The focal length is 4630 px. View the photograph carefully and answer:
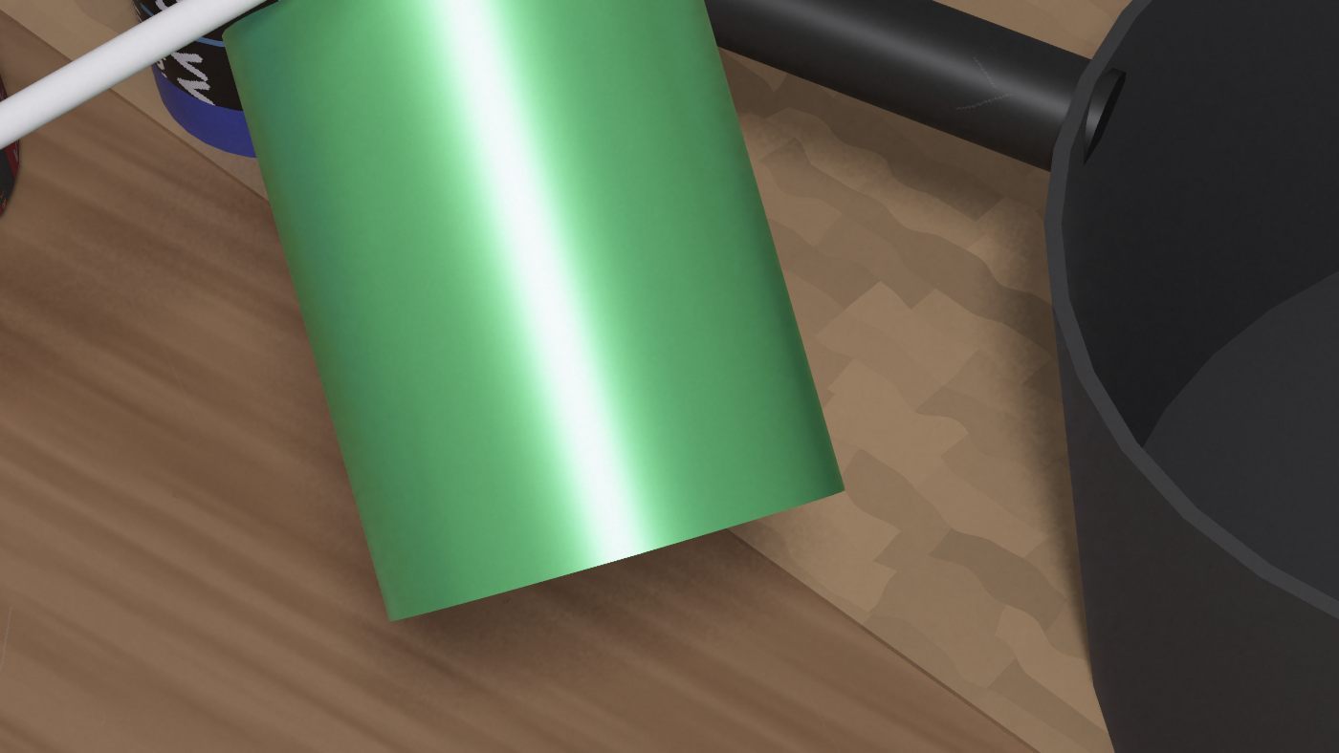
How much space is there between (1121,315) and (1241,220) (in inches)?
1.68

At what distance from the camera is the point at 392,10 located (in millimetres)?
669

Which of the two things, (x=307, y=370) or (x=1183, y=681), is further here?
(x=307, y=370)

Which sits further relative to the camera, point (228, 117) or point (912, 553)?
point (228, 117)

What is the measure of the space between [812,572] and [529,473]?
243mm

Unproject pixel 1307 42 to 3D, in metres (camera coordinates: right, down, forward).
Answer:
(0.121, -0.063, 0.879)

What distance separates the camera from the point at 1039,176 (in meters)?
0.963

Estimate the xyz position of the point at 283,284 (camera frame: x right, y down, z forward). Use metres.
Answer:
(-0.081, -0.019, 0.968)

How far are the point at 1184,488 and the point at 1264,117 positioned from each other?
7.5 cm

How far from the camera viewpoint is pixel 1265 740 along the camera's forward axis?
788mm

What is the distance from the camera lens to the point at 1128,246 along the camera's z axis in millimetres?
865

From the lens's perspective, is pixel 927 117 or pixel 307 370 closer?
pixel 927 117

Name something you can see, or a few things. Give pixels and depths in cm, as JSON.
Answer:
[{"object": "mug", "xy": [530, 281], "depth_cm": 66.7}]

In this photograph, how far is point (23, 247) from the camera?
98.3cm

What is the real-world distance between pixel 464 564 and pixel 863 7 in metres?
0.194

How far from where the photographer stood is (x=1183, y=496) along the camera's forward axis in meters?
0.762

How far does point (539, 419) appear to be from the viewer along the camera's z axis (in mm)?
667

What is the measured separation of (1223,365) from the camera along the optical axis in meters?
0.921
